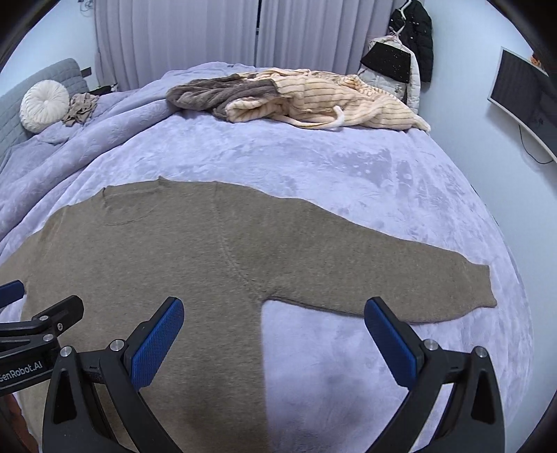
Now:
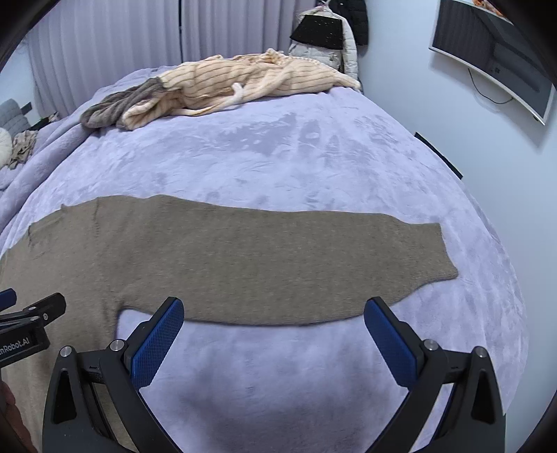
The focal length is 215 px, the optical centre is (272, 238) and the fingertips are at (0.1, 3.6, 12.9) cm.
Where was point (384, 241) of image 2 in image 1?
[458, 272]
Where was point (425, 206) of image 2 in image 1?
[480, 251]
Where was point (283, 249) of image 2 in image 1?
[400, 266]
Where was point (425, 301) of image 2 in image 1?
[476, 319]
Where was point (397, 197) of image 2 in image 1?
[464, 241]
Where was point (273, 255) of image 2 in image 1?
[395, 270]
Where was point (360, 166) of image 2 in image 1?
[442, 211]
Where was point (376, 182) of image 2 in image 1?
[452, 227]
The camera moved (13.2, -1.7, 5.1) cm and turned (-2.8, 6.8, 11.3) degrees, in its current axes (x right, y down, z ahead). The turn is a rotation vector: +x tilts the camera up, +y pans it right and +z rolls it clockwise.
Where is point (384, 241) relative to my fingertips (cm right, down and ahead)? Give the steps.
Same point in image 1: (458, 272)
Lens distortion: too large to triangulate
Depth by eye ~ 21.4 cm
Right of the camera ~ 12.3 cm
Down from the camera ~ 0.4 cm
Offset = (right, down, depth) - fingertips = (12.3, 0.4, 21.4) - (0.1, 3.6, 12.9) = (12.2, -3.2, 8.5) cm
Between the fingers? no
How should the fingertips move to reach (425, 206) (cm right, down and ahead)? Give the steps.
Same point in image 1: (480, 251)
Lens distortion: too large to triangulate
Depth by eye ~ 24.5 cm
Right of the camera ~ 21.8 cm
Down from the camera ~ -4.5 cm
Offset = (right, down, depth) - fingertips = (21.8, -4.5, 24.5) - (0.1, 3.6, 12.9) = (21.7, -8.1, 11.6) cm
Between the fingers? no
